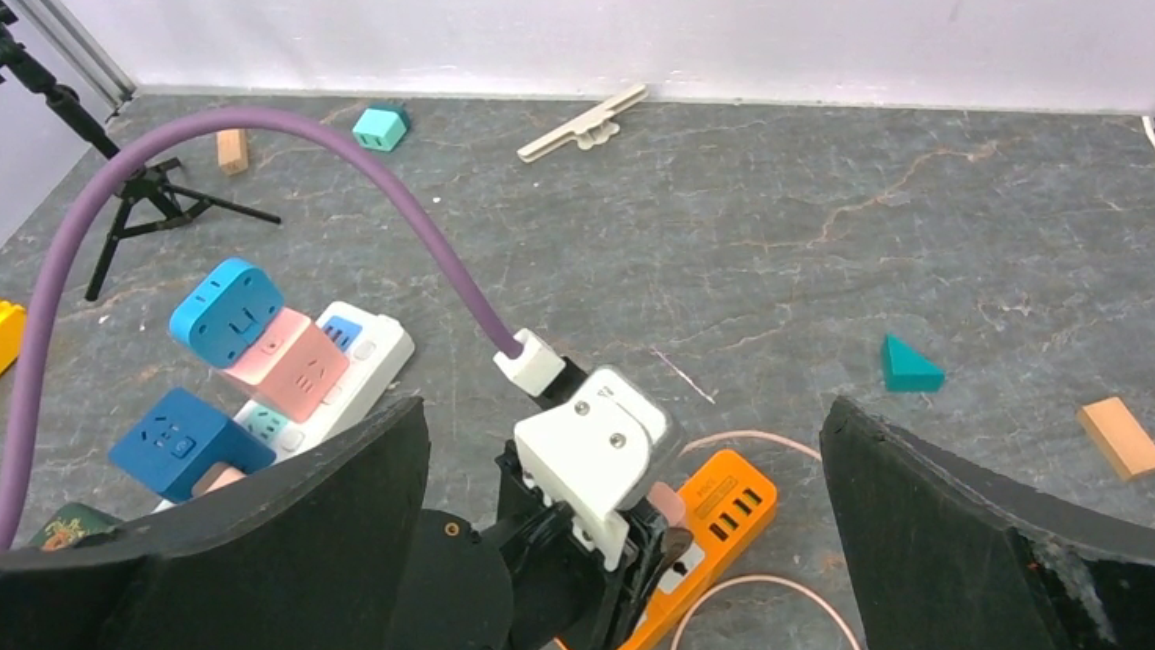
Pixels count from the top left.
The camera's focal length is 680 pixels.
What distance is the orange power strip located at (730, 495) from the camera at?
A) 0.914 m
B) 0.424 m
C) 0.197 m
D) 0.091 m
B
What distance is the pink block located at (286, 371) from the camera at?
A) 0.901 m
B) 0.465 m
B
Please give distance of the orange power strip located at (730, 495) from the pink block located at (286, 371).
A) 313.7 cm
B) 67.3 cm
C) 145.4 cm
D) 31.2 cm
D
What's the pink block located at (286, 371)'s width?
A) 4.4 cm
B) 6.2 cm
B
